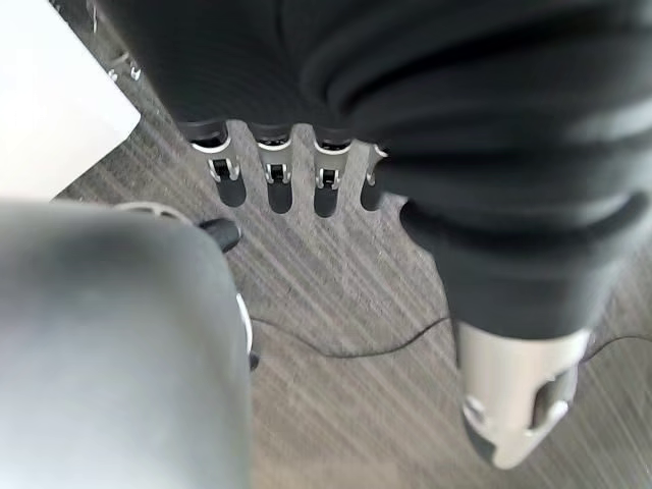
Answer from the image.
Question: Work out how far the point at x=408, y=188 is from the camera's viewpoint. Round it. Spell it out.
Answer: Six centimetres

Question: The point at x=551, y=274 closer than the point at x=247, y=222? Write 1 for yes and 0 for no.
Answer: 1

Question: Can you tell if the point at x=382, y=234 is more than 200 centimetres away from the camera? Write 1 for yes and 0 for no.
Answer: 0

Question: hey which is further back, the point at x=408, y=344 or the point at x=93, y=437
Answer: The point at x=408, y=344

Question: How far from the camera would you say the point at x=513, y=59 is? Round it. Spell it out.
Answer: Four centimetres

